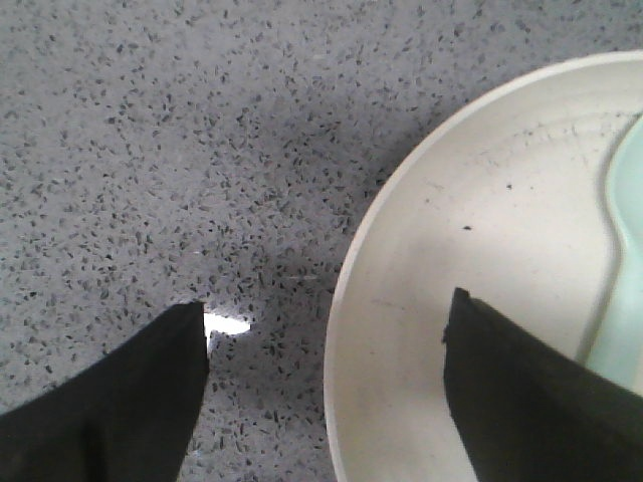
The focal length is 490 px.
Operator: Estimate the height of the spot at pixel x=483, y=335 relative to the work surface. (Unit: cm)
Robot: 7.5 cm.
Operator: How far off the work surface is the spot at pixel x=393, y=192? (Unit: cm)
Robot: 2.7 cm.
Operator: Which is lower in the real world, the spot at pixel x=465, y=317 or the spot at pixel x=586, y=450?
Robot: The spot at pixel x=465, y=317.
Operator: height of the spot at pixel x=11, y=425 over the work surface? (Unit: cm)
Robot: 11.2 cm.
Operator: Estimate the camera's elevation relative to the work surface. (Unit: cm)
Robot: 17.7 cm.
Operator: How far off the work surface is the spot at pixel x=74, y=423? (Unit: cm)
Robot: 11.1 cm.
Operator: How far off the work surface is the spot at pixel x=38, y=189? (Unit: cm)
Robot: 0.0 cm.
